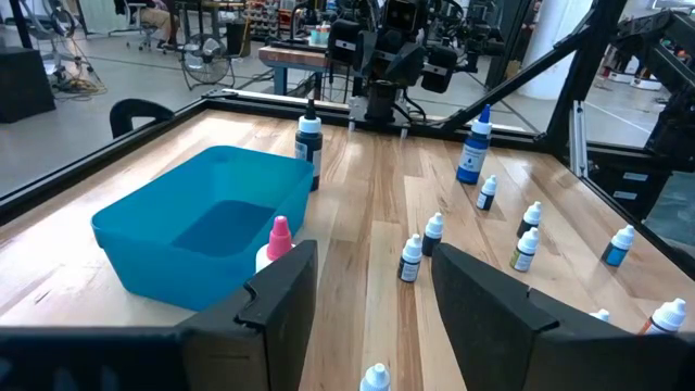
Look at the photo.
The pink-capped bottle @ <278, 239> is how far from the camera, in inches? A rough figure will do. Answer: about 8 inches
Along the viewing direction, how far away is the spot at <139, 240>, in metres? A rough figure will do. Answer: about 0.24 metres
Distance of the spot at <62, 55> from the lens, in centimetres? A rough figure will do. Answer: about 346 centimetres
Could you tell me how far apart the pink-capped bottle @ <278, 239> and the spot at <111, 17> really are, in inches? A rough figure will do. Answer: about 233 inches
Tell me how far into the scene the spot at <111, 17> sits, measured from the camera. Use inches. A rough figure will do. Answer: about 181 inches
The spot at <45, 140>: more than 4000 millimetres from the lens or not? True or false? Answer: false
